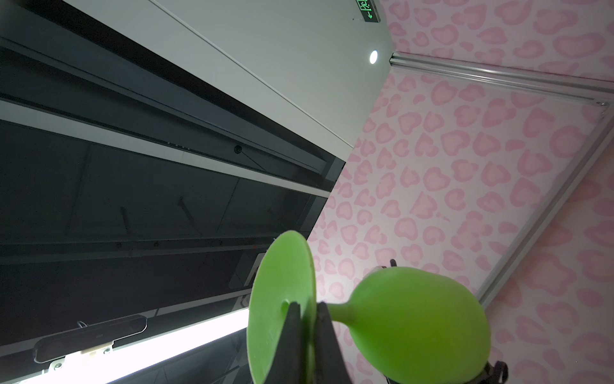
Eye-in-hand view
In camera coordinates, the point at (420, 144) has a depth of 70.4 centimeters.
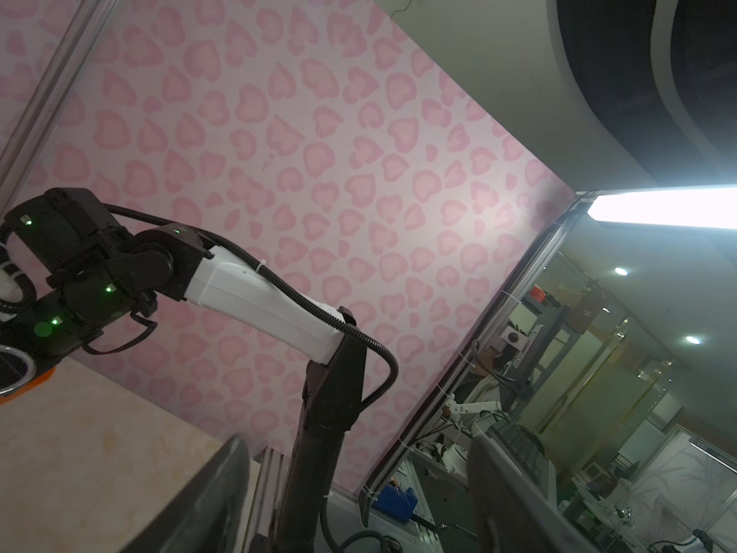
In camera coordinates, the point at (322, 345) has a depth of 36.2 centimeters.
